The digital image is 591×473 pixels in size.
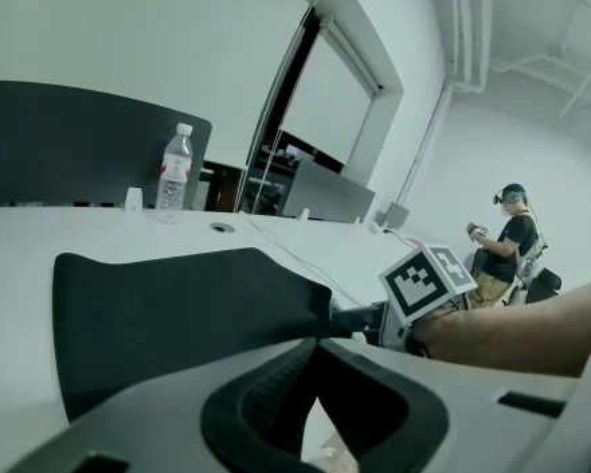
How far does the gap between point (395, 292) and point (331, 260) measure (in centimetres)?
37.2

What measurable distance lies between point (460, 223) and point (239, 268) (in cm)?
269.2

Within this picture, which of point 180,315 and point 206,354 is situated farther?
point 180,315

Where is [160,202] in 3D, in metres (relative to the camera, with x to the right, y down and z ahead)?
(-0.307, -0.079, 0.423)

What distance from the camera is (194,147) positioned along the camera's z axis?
1.542 feet

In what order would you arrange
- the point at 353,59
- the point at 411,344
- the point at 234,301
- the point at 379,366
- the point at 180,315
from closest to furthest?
the point at 379,366
the point at 411,344
the point at 180,315
the point at 234,301
the point at 353,59

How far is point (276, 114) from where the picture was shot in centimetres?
86.8

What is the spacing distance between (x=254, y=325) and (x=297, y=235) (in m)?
0.440

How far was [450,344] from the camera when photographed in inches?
6.50

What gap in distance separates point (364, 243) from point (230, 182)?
67.6 cm

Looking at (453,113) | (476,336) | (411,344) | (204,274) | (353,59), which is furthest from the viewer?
(453,113)

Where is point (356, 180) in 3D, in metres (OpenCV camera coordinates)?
(0.439, -0.411, 1.411)

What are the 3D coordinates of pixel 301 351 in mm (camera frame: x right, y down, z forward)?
(2, 56, 91)

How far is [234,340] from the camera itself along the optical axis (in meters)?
0.226

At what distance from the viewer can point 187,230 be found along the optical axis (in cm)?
45.2

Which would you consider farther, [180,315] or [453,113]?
[453,113]

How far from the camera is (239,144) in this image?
75.4 cm

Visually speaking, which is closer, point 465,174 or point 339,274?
point 339,274

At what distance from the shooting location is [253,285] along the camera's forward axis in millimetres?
344

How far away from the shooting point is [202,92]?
559 millimetres

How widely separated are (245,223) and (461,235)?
260.0 cm

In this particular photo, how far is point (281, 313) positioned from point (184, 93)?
0.685m

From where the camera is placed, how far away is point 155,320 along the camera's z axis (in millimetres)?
207
